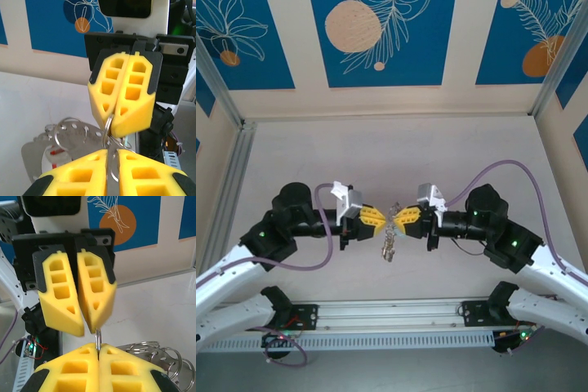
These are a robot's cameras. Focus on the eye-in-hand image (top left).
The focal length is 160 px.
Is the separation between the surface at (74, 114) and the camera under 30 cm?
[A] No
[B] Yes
A
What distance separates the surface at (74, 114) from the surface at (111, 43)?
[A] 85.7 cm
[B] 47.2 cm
B
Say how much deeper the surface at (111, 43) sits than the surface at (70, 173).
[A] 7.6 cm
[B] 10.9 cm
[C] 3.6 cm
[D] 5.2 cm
A
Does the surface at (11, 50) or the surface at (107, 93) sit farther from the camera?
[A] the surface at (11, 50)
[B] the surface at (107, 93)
A
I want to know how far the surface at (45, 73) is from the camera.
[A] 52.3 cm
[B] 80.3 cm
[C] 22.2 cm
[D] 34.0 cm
B
